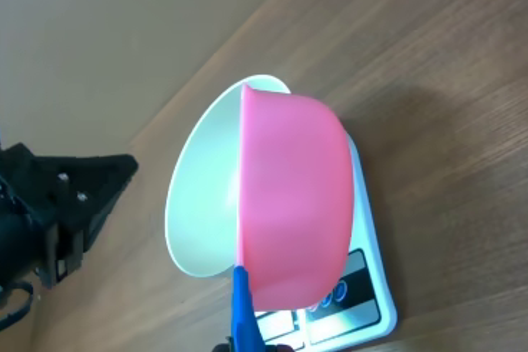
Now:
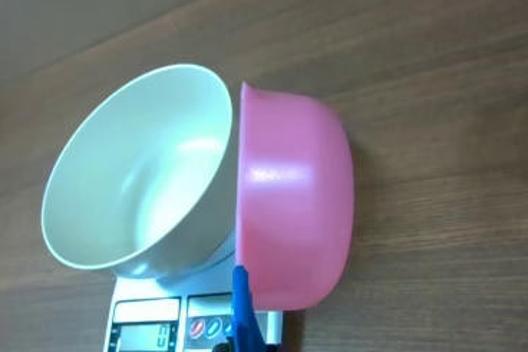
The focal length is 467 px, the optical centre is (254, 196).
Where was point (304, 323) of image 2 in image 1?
[403, 267]
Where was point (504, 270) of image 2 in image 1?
out of view
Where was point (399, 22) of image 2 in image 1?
out of view
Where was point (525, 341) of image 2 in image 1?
out of view
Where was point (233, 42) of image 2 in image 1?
[273, 55]
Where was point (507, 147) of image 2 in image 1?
out of view
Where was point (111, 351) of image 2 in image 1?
hidden
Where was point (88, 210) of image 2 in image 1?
[194, 233]
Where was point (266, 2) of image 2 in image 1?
[290, 9]
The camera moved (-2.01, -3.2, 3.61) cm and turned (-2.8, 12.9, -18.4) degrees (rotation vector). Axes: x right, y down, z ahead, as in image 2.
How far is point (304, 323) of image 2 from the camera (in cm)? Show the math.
Same point in image 1: (403, 267)
Lens distortion: small
Without the rotation = (403, 267) rotated by (2.8, -12.9, 18.4) degrees = (270, 267)
Disparity in y = 267 − 323 = -56 px
Pixels from centre = 267 − 196 = 71 px
Depth = (focal length × move down − pixels from centre × move ahead) ÷ disparity = (467 × (-3.2) − 71 × 3.61) ÷ (-56) = (-1494.4 − 256.31) ÷ (-56) = -1750.71 ÷ (-56) = 31.3 cm
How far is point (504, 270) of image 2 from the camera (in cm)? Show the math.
Same point in image 1: out of view, so can't triangulate
Estimated depth ≈ 26.8 cm
